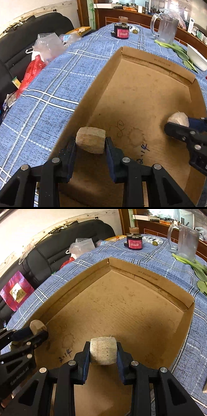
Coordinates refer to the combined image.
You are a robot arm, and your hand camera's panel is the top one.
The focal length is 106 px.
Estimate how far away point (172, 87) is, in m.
0.176
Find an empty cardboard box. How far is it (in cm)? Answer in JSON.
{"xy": [106, 70], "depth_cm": 17.0}
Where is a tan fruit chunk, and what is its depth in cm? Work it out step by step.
Position in the image: (90, 139)
Opposite edges: (75, 138), (104, 141)
Span in pixels = sqrt((104 - 75)**2 + (141 - 138)**2) = 29 px
Physical span ~ 3.0 cm
Depth = focal length * physical span / span in pixels = 106 * 3.0 / 29 = 11.0 cm
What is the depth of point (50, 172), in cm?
6.1
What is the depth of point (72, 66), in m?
0.222
